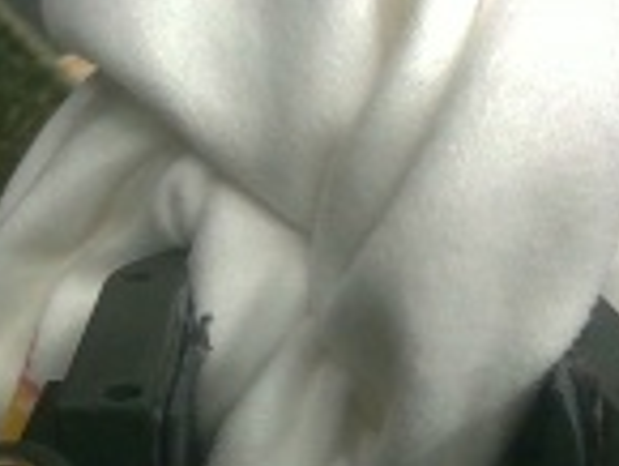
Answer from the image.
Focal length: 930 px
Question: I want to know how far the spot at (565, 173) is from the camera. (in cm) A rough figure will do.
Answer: 8 cm

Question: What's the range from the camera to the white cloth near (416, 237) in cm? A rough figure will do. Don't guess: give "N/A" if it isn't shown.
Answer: 8 cm

